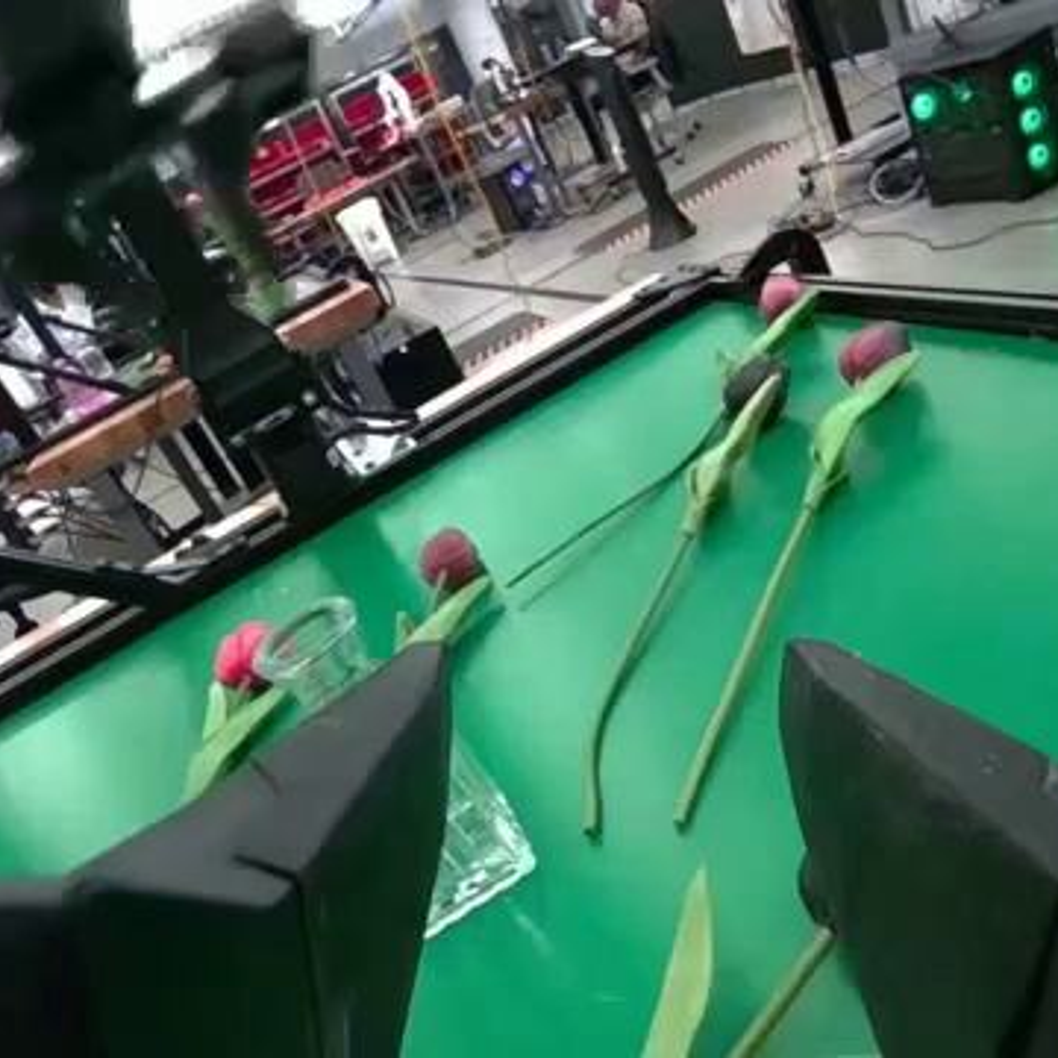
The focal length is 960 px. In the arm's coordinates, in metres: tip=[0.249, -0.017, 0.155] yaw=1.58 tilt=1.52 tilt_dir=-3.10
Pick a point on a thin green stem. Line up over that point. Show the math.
Thin green stem: at (797, 980)
Spot straight below the gripper: below the picture
Offset right in the picture ≈ -0.012 m
Offset up in the picture ≈ 0.086 m
Picture right, in the arm's axes = (cos(yaw), sin(yaw)) = (cos(1.58), sin(1.58)) = (-0.009, 1.000)
Picture up, in the arm's axes = (-sin(yaw), cos(yaw)) = (-1.000, -0.009)
Move = offset right × picture right + offset up × picture up = -0.012 × (-0.009, 1.000) + 0.086 × (-1.000, -0.009) = (-0.086, -0.013) m
New position = tip + move = (0.249, -0.017) + (-0.086, -0.013) = (0.163, -0.030) m
Distance to move = √((-0.086)² + (-0.013)²) = 0.087 m
Lined up before moving (within 0.02 m)? 0.087 ≥ 0.02, so no
